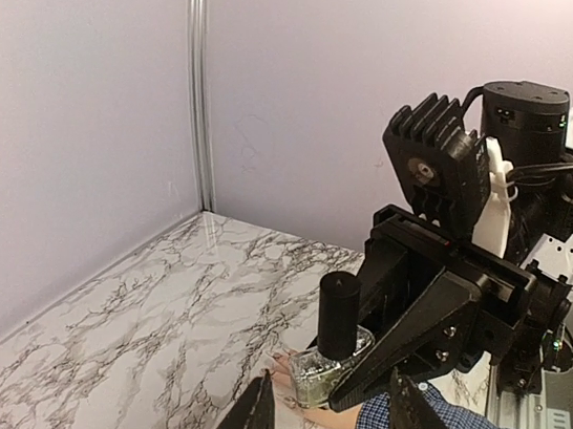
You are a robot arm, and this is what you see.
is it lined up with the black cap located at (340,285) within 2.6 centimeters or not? yes
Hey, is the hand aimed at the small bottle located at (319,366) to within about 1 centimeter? no
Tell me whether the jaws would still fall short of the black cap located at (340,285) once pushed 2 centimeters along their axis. yes
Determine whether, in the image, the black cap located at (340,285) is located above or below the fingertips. above
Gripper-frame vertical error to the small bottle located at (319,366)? 2.8 centimeters down
